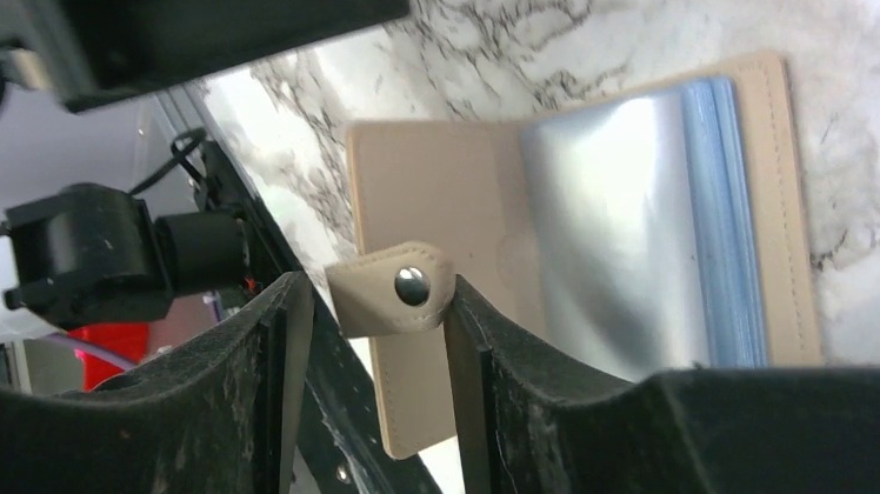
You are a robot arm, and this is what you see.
Q: How deep is the tan bifold card holder at (440,199) relative to the fingertips, in the gripper's pointing direction? (in inches) Just the number.
A: 1.3
Q: By how much, and which way, is the tan bifold card holder at (440,199) off to the side of the gripper? (in inches) Just the number. Use signs: + is right.
A: +0.8
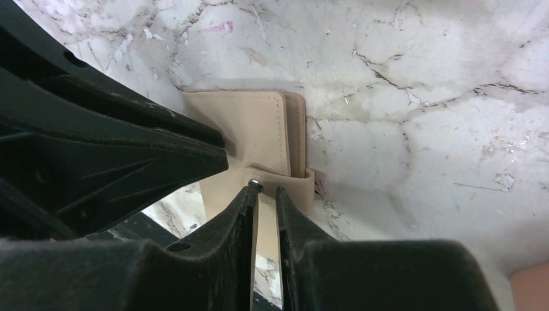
Q: How deep is the wallet at (257,118) relative to the fingertips, in the gripper's pointing direction? (in inches) Just the number.
A: 1.1
